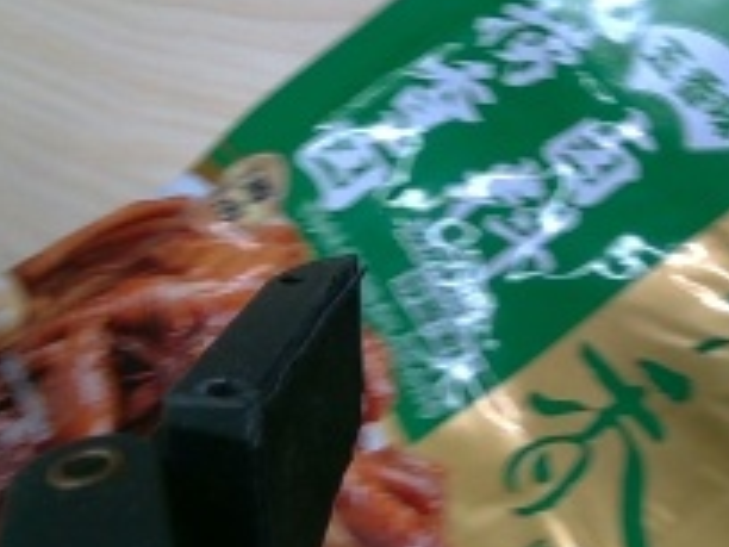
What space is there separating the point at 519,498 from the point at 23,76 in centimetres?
19.7

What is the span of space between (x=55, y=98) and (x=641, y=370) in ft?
0.62

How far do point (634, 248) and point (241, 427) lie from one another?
115 mm

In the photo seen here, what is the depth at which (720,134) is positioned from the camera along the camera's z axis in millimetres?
161

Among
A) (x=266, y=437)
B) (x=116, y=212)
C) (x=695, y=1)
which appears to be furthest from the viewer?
(x=116, y=212)

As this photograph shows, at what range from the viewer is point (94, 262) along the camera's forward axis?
0.21m

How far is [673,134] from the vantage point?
16.5 centimetres

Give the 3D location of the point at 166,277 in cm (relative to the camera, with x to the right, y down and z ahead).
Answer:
(-4.6, 0.1, 19.7)

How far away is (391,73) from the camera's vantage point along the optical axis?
0.20m

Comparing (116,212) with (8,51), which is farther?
(8,51)

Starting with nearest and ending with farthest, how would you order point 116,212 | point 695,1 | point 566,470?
point 566,470 → point 695,1 → point 116,212

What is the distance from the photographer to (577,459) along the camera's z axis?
6.01 inches

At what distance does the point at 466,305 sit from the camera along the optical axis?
169 mm

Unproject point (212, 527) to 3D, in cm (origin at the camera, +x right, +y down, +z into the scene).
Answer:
(-1.3, 2.2, 7.3)

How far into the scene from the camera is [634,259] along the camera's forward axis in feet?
0.52

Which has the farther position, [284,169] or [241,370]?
[284,169]

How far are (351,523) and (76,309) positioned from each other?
0.09m

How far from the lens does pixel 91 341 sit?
0.650 feet

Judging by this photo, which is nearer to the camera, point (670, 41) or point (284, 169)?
point (670, 41)

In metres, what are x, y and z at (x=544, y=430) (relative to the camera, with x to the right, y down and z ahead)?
(0.037, 0.032, 0.156)

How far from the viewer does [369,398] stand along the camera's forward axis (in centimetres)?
17.0

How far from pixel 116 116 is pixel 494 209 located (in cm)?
12.1

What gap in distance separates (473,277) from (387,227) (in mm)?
25
